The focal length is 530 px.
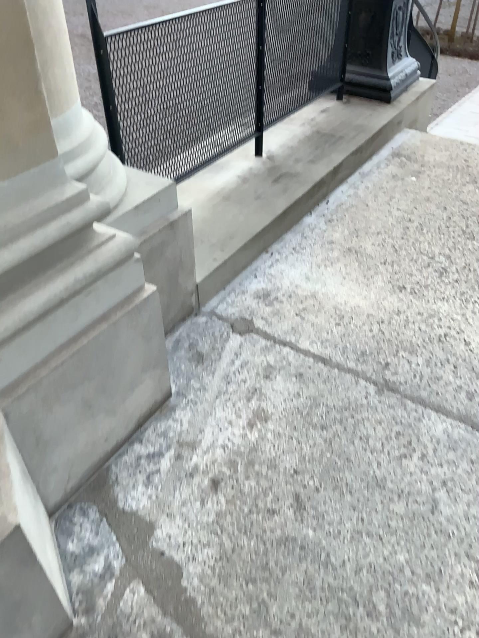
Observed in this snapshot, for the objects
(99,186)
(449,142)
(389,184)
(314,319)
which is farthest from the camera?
(449,142)

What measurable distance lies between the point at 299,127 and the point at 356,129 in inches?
14.8

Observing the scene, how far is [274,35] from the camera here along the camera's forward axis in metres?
2.76

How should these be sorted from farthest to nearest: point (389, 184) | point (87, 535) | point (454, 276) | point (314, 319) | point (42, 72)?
1. point (389, 184)
2. point (454, 276)
3. point (314, 319)
4. point (87, 535)
5. point (42, 72)

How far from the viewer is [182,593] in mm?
1353

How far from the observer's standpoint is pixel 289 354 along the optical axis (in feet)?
6.68

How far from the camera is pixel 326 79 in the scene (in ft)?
11.6

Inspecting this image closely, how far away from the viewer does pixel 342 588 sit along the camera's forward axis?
53.3 inches

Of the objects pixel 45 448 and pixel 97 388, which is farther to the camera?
pixel 97 388

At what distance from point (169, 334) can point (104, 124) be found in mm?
818

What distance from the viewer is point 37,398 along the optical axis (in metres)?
1.28

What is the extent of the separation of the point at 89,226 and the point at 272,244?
132cm

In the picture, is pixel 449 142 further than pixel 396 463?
Yes

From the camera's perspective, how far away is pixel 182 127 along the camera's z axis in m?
2.40

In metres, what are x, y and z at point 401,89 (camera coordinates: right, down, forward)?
(1.24, -1.69, 4.04)

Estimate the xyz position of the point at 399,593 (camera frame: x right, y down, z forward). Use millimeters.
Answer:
(405, 708, 1342)

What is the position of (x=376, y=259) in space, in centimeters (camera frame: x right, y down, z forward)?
(66, -25, 255)

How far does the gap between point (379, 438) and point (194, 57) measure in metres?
1.75

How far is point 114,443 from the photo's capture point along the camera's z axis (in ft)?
5.47

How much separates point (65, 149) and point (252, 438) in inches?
40.5

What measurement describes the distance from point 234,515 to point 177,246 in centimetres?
95

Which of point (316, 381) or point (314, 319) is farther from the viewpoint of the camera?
point (314, 319)

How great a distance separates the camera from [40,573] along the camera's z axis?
1.09 m
